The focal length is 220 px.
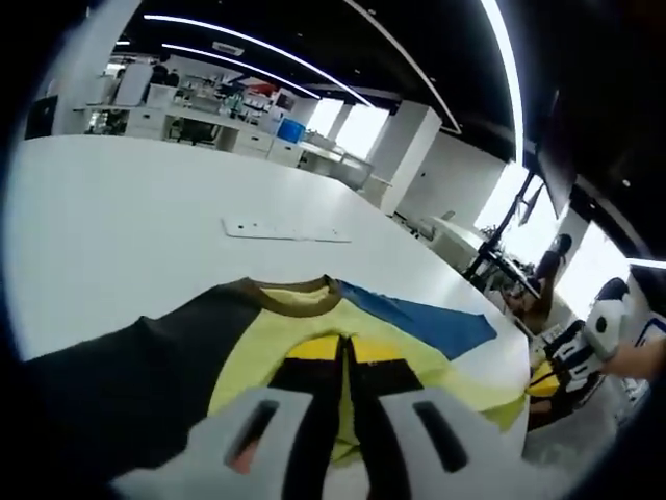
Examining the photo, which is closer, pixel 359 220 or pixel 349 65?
pixel 359 220

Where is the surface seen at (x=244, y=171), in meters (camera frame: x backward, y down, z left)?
(-0.621, -0.228, 0.313)

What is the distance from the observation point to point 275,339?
0.197 meters

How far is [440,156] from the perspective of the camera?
4604 millimetres

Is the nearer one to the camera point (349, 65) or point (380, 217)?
point (380, 217)

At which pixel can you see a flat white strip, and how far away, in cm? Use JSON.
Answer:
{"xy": [286, 230], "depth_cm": 41.6}

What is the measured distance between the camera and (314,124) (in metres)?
6.262

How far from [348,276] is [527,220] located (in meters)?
1.711

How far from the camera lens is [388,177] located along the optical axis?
431.7 centimetres

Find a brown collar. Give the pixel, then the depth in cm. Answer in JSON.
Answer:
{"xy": [286, 300], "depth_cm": 24.9}

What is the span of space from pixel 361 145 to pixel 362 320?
5.809 meters

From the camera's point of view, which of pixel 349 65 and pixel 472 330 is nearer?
pixel 472 330

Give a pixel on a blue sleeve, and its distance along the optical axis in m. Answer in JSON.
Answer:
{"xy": [421, 313], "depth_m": 0.376}

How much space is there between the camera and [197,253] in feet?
0.800

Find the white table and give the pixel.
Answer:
(125, 198)

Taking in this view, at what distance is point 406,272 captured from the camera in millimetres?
513

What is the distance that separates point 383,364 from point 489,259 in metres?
0.984

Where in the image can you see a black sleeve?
[104, 380]

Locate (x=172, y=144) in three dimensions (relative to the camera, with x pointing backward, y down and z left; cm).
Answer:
(-55.5, -36.0, 62.0)

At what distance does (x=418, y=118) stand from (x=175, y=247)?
15.844ft

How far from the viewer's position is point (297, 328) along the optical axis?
22.2cm

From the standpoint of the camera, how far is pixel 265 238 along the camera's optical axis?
0.362 meters
